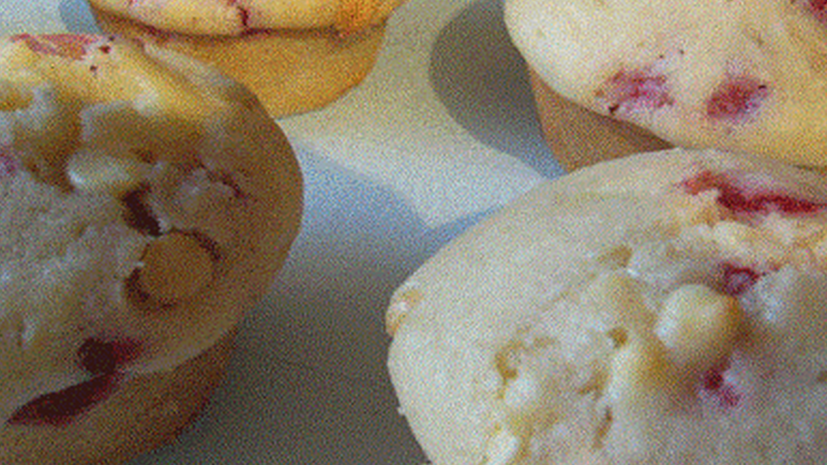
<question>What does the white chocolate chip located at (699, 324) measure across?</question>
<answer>0.010 m</answer>
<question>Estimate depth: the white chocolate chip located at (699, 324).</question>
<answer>0.189 m</answer>
